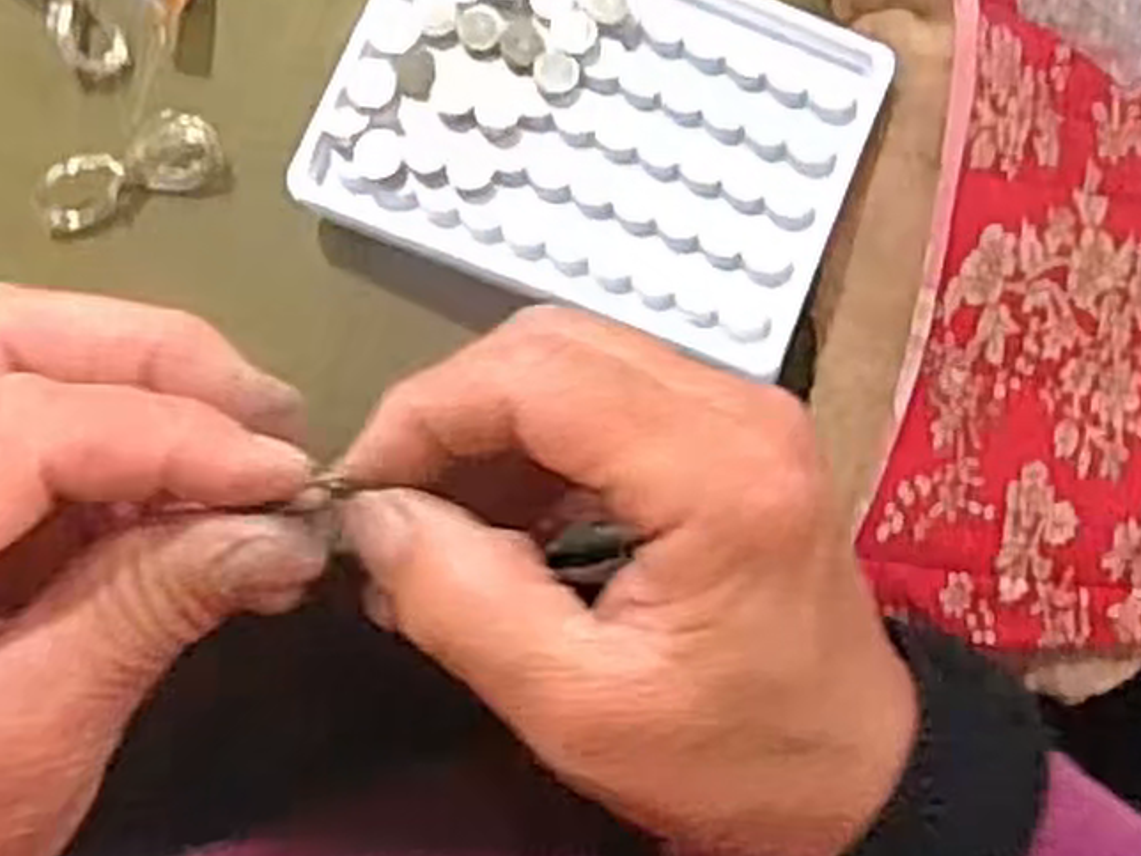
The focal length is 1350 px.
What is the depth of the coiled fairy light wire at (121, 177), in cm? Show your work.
Opposite edges: (36, 206), (221, 140)
Real size ≈ 5.0 cm
Size in pixels = √((221 - 36)² + (206 - 140)²) = 196 px
Depth = focal length × real size / size in pixels = 1350 × 5.0 / 196 = 34.4 cm
